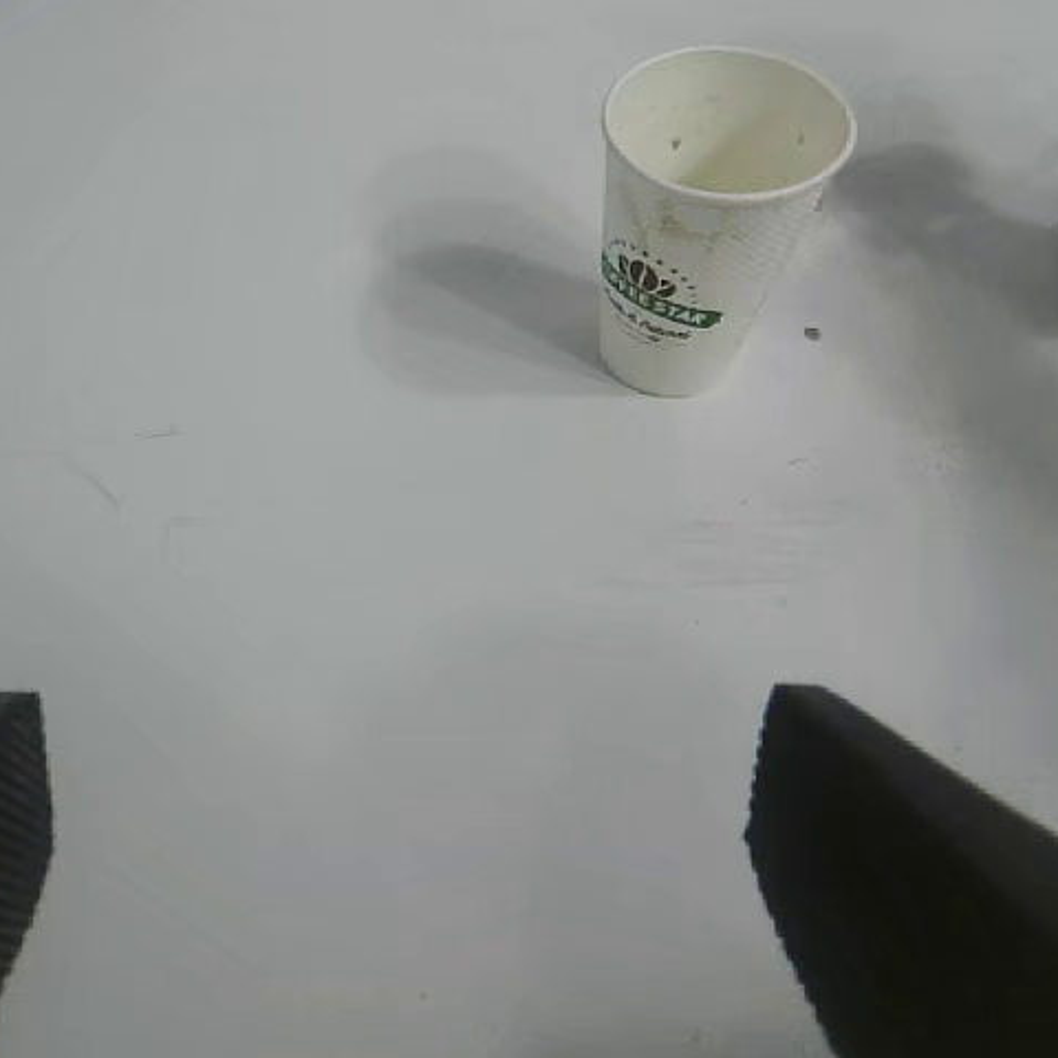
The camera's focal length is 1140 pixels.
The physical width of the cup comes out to 0.076 m.
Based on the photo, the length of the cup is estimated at 0.129 m.
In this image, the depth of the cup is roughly 0.436 m.
